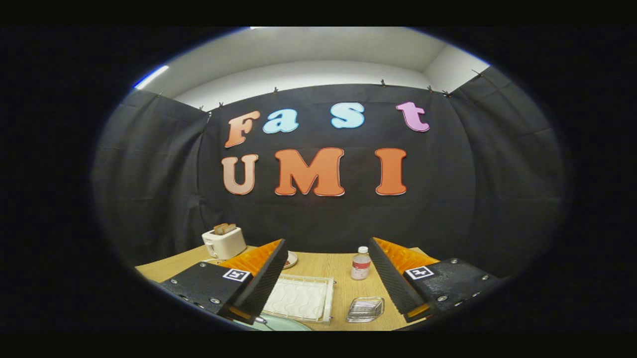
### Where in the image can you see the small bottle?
(x=360, y=263)

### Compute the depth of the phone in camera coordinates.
I don't see a phone.

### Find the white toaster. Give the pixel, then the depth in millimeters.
(x=225, y=241), 511 millimetres

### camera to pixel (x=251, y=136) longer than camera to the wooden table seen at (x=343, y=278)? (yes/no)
yes

